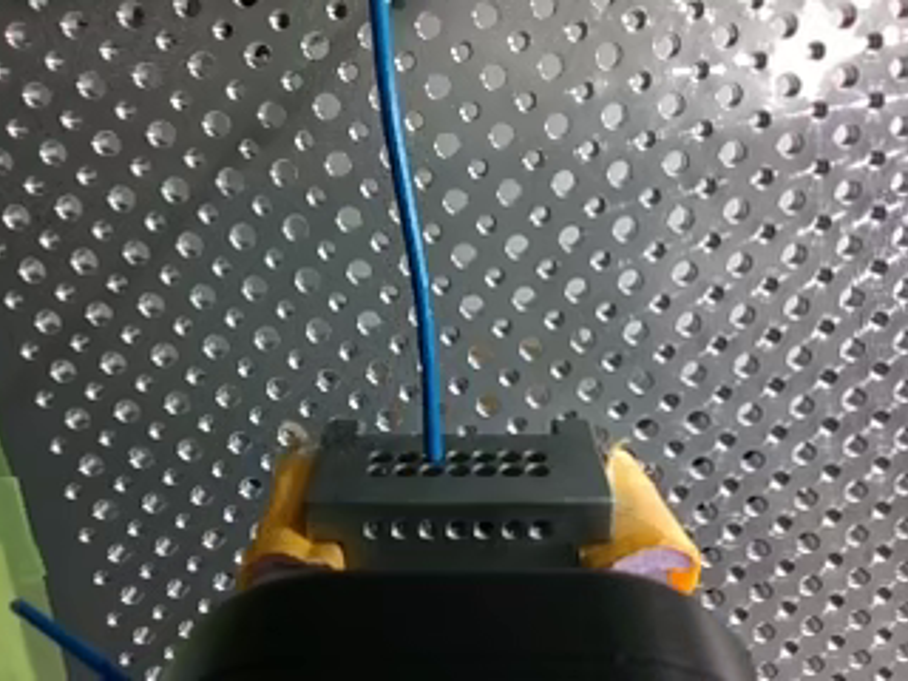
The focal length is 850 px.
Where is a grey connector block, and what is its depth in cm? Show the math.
Position in the image: (500, 509)
Opposite edges: (307, 498), (608, 494)
Size in the image = √((608 − 307)² + (498 − 494)²) = 301 px
Actual size ≈ 4.0 cm
Distance = focal length × actual size / size in the image = 850 × 4.0 / 301 = 11.3 cm
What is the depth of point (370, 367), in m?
0.33
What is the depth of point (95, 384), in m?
0.34
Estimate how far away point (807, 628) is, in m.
0.37
